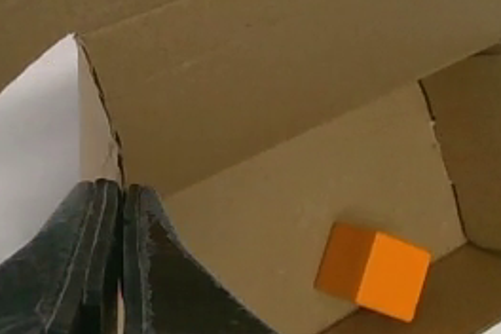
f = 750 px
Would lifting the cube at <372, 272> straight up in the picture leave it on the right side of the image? Yes.
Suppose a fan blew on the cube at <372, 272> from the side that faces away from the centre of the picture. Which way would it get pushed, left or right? Left.
